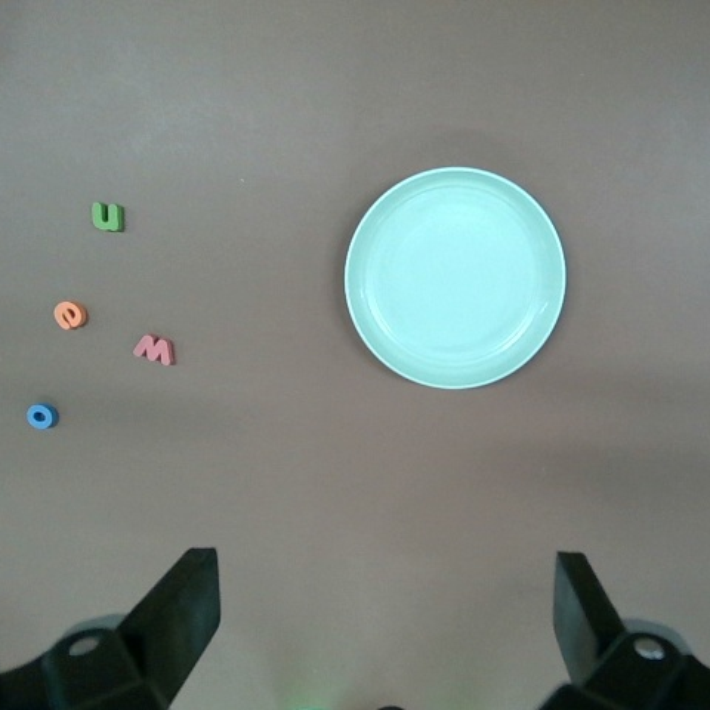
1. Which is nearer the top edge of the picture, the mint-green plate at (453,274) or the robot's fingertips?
The mint-green plate at (453,274) is closer to the top edge than the robot's fingertips.
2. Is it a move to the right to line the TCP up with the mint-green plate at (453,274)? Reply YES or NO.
YES
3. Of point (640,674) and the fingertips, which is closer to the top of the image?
The fingertips are nearer the top of the image than point (640,674).
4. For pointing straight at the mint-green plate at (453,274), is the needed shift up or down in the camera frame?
Looks like up.
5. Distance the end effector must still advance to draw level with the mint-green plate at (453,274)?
It's 38.3 cm.
